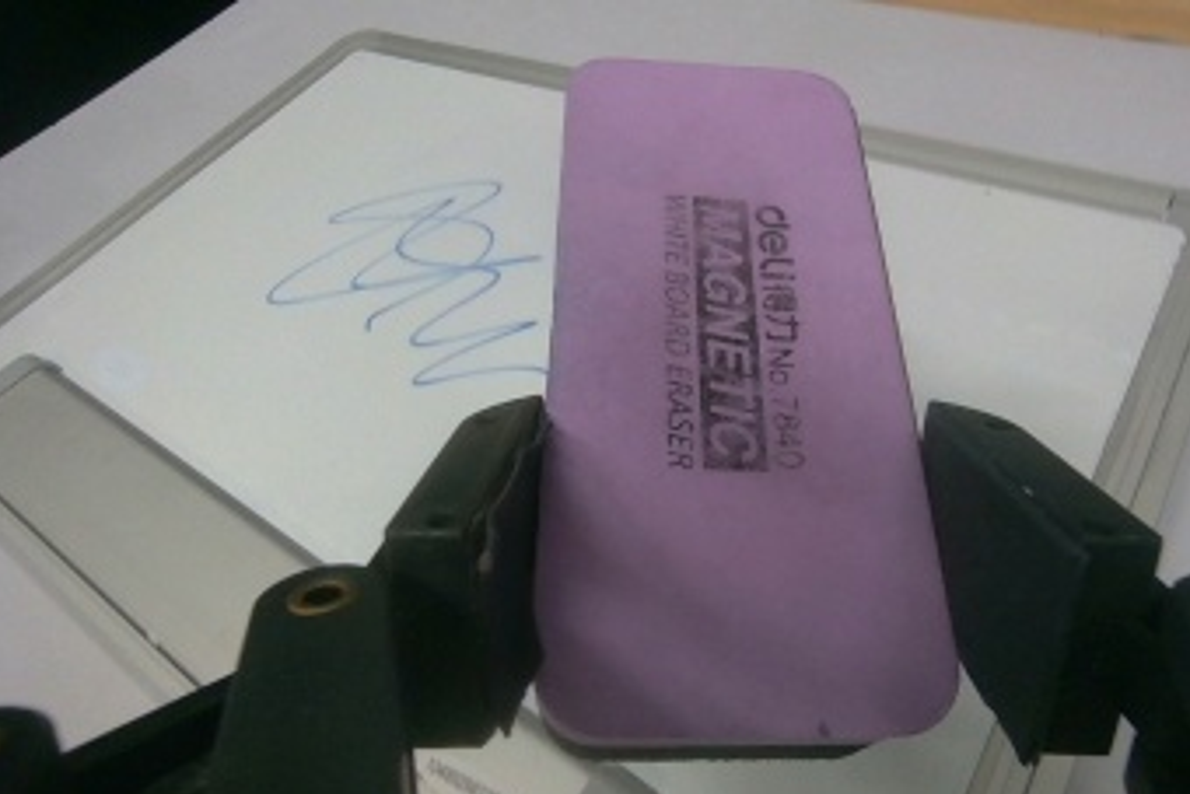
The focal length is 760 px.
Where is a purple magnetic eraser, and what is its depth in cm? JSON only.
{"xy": [743, 603], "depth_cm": 8.5}
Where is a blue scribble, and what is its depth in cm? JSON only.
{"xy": [414, 253], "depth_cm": 31.5}
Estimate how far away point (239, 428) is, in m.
0.277
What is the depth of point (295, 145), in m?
0.385
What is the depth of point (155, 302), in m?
0.331
